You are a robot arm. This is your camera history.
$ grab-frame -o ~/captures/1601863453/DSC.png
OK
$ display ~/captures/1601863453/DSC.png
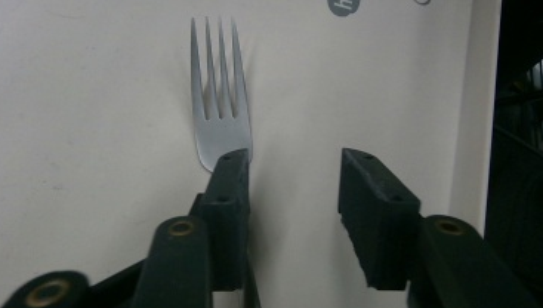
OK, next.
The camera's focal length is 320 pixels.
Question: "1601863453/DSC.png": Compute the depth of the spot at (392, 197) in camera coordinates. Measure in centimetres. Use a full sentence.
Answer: The camera is separated from the spot at (392, 197) by 7.5 cm.

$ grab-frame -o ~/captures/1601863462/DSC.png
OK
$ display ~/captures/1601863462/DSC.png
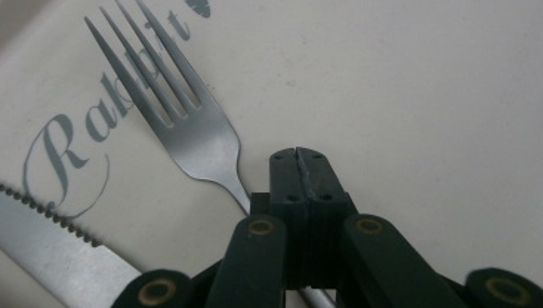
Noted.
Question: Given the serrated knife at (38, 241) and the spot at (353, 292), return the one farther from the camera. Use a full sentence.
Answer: Looking at the serrated knife at (38, 241) and the spot at (353, 292), the one further back is the serrated knife at (38, 241).

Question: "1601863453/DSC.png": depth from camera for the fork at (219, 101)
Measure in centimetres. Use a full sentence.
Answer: The distance from the camera to the fork at (219, 101) is 14.5 cm.

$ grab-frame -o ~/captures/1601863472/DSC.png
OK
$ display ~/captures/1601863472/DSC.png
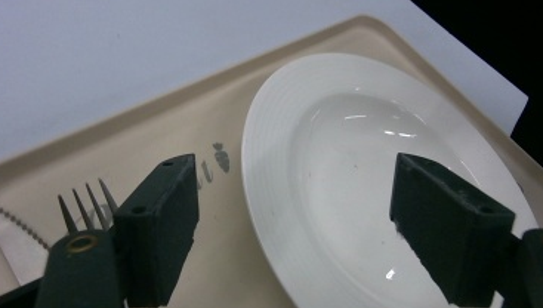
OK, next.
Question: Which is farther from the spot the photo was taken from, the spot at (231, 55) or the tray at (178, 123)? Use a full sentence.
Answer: Ranking the spot at (231, 55) and the tray at (178, 123) by depth, the farther comes out as the spot at (231, 55).

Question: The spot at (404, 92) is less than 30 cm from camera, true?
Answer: yes

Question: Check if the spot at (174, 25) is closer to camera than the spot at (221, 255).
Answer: no

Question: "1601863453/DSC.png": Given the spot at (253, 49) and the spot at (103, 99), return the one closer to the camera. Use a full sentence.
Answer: Between the spot at (253, 49) and the spot at (103, 99), the one that comes first in depth is the spot at (103, 99).

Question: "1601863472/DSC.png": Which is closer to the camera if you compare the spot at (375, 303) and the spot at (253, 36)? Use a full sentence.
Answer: The spot at (375, 303) and the spot at (253, 36) differ in depth, and the closer of them is the spot at (375, 303).

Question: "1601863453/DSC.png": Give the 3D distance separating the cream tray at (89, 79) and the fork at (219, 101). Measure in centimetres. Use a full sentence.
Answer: The cream tray at (89, 79) and the fork at (219, 101) sit about 5.6 cm from each other.

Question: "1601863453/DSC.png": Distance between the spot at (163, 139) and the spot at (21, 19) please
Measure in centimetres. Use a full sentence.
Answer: Going straight from the spot at (163, 139) to the spot at (21, 19) covers 8.4 cm.

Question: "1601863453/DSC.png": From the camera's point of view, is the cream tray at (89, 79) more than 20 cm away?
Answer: no

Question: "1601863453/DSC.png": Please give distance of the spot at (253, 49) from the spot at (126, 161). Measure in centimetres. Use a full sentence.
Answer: The distance of the spot at (253, 49) from the spot at (126, 161) is about 7.9 cm.

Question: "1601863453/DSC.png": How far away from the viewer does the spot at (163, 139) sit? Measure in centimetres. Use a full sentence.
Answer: The distance from the camera to the spot at (163, 139) is 13.6 cm.

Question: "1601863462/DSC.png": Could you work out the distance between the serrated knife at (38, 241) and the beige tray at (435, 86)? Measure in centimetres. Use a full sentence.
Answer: The distance separating the serrated knife at (38, 241) and the beige tray at (435, 86) is roughly 15.3 cm.

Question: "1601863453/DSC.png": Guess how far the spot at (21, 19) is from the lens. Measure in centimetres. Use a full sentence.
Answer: The camera sees the spot at (21, 19) at a depth of 14.0 cm.

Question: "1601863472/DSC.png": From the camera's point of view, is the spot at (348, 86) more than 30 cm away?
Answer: no

